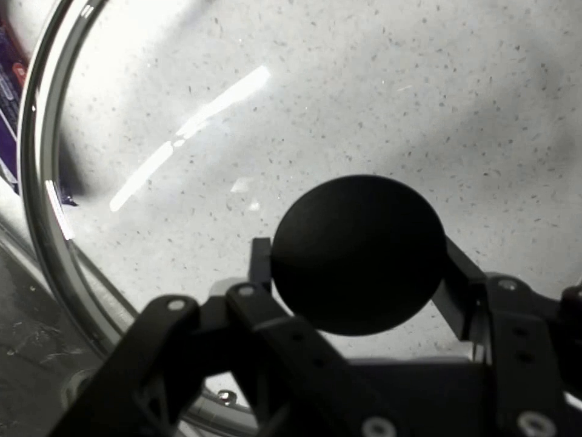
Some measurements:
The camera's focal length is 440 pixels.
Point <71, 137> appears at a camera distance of 268 mm.
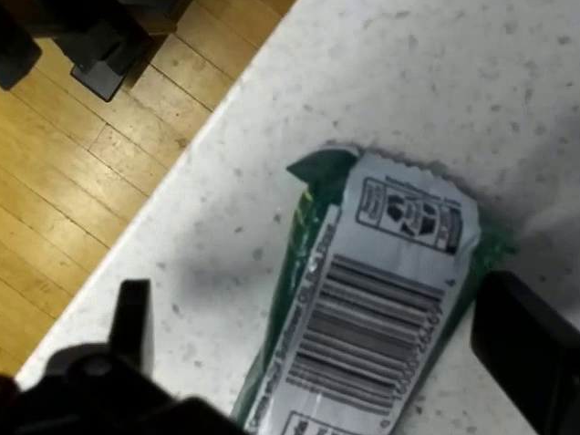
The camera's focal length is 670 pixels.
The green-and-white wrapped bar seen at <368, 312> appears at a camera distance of 148 mm.
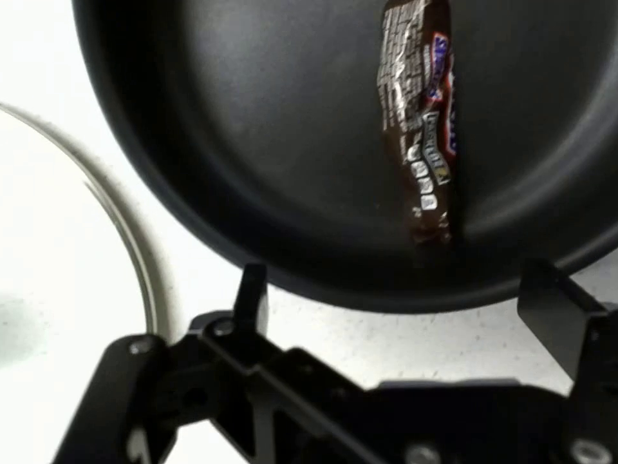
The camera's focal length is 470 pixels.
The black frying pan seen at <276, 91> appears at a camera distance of 251 mm.
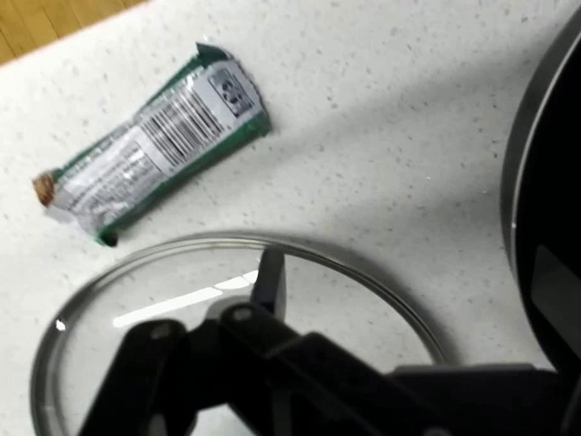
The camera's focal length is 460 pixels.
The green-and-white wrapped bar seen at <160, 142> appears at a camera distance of 228 mm.
